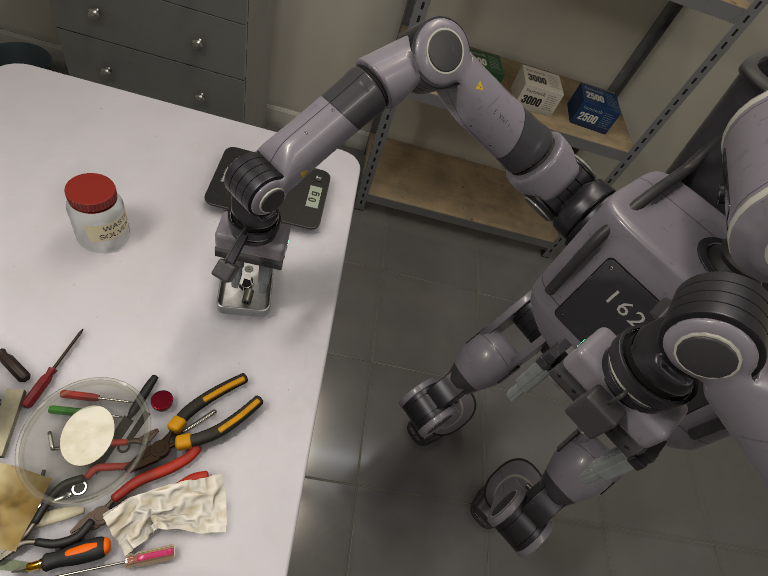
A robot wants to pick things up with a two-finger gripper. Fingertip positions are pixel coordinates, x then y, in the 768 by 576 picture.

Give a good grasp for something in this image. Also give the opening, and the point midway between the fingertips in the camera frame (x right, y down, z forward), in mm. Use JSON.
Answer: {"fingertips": [[249, 328], [253, 303]], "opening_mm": 47, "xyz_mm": [-219, 46, 811]}

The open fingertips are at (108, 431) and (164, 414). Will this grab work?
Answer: No

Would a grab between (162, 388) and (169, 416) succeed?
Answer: Yes

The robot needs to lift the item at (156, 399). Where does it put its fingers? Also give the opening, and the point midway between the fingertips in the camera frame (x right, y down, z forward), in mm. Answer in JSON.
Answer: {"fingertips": [[143, 409], [180, 397]], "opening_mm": 50, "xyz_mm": [-316, 164, 698]}

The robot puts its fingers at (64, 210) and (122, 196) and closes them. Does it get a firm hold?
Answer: Yes

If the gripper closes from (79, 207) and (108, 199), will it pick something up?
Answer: No

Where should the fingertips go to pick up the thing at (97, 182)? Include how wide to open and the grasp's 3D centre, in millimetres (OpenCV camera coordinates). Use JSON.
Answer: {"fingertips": [[61, 207], [125, 198]], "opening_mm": 88, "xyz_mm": [-453, -133, 767]}

